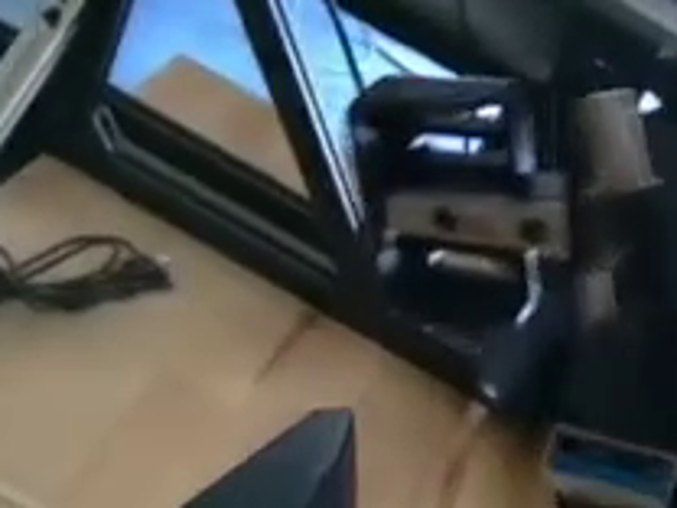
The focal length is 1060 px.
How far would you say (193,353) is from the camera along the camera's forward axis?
59.1 cm

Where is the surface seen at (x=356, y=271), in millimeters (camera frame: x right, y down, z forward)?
(13, 11, 655)

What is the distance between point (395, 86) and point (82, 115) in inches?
18.39

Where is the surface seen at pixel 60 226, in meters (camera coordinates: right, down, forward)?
(-0.158, -0.016, 0.627)

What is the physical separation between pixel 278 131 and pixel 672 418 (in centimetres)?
66.6

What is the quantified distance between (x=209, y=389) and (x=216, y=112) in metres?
0.261

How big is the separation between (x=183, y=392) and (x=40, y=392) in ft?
0.241

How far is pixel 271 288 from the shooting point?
25.93 inches

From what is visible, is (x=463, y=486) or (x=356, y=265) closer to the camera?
(x=463, y=486)

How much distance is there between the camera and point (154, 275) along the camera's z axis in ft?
2.020

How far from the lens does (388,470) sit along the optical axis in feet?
1.904

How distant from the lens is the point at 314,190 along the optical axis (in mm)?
629

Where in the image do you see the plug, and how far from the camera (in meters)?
(610, 464), 0.131 meters

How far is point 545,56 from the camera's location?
95.2 centimetres

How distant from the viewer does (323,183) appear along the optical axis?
2.043 feet

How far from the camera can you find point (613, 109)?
0.573 ft
